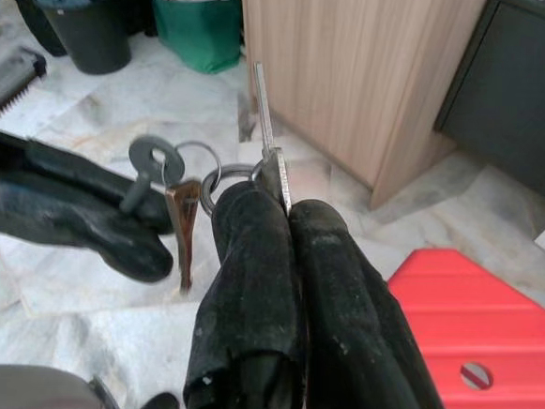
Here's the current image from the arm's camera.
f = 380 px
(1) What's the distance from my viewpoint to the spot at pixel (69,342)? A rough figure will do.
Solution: The depth is 0.86 meters.
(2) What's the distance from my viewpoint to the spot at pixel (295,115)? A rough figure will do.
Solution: The depth is 1.15 meters.
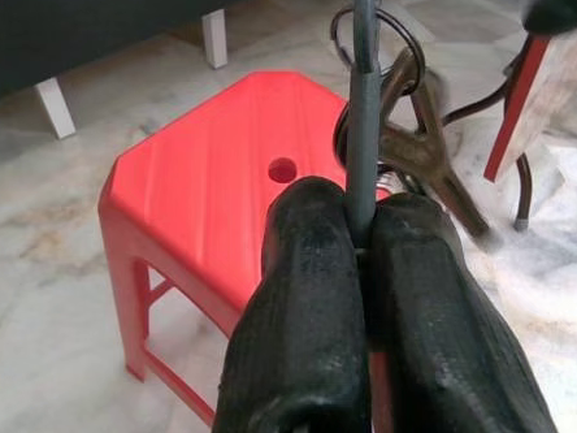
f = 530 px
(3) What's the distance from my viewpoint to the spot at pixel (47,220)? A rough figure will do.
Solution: The depth is 1.02 meters.
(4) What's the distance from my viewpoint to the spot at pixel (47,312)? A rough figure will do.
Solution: The depth is 0.91 meters.
